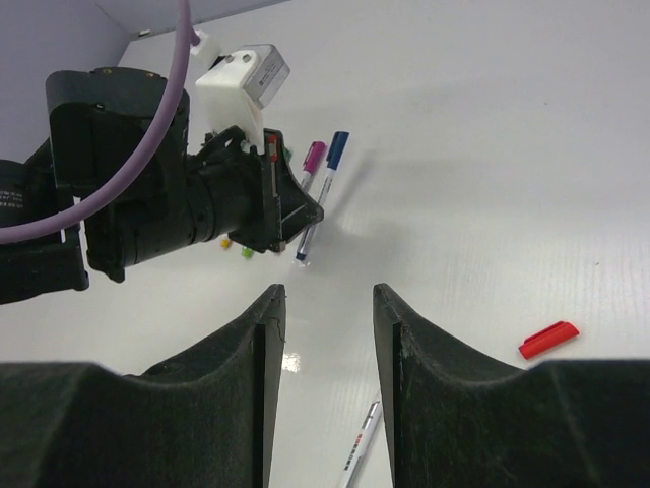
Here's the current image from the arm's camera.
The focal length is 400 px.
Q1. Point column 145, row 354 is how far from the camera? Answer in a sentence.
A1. It's 45.8 centimetres away.

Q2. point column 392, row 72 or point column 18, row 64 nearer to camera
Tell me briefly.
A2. Point column 392, row 72, by the look of it.

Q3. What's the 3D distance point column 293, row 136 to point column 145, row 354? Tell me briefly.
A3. Roughly 31.3 centimetres.

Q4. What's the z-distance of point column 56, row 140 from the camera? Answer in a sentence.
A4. I'd estimate 19.7 centimetres.

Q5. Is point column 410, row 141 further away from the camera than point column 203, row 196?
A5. Yes

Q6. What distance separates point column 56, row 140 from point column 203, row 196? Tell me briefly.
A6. Just about 9.2 centimetres.

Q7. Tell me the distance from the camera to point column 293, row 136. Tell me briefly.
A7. 49.7 centimetres from the camera.

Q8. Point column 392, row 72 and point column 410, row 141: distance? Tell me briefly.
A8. Roughly 10.9 centimetres.

